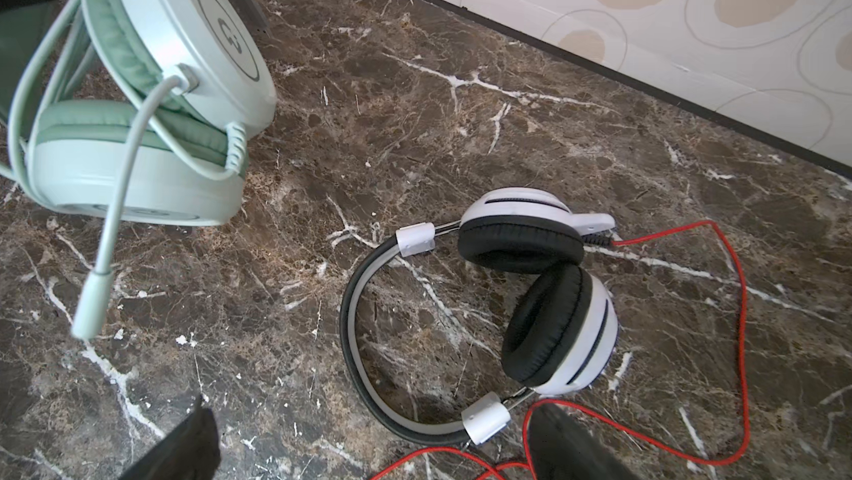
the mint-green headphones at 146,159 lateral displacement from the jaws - 10.8 cm left.
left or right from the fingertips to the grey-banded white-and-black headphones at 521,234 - Right.
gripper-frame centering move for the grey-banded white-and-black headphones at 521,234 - 11.2 cm right; 3.4 cm down.
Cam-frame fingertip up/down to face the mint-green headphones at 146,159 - Up.
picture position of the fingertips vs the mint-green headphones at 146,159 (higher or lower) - Lower.
